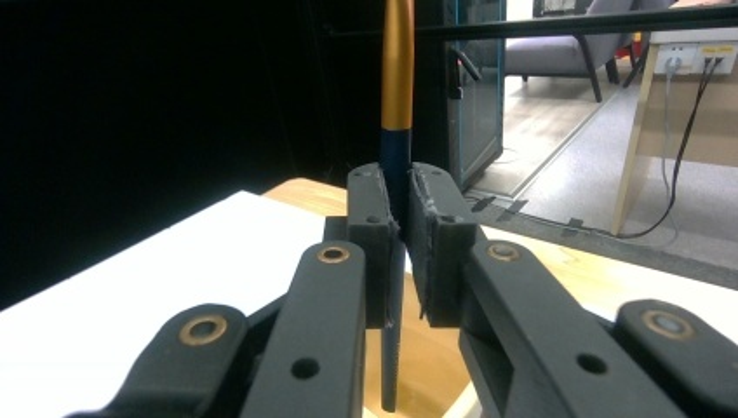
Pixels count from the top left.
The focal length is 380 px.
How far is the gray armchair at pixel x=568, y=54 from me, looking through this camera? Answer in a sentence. From where the picture was taken, the gray armchair at pixel x=568, y=54 is about 2.721 metres away.
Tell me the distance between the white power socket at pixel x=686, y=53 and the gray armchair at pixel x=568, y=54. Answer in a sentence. Going straight from the white power socket at pixel x=686, y=53 to the gray armchair at pixel x=568, y=54 covers 1.887 metres.
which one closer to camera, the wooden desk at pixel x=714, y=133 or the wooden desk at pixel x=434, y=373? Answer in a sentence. Out of the wooden desk at pixel x=714, y=133 and the wooden desk at pixel x=434, y=373, closest to the camera is the wooden desk at pixel x=434, y=373.
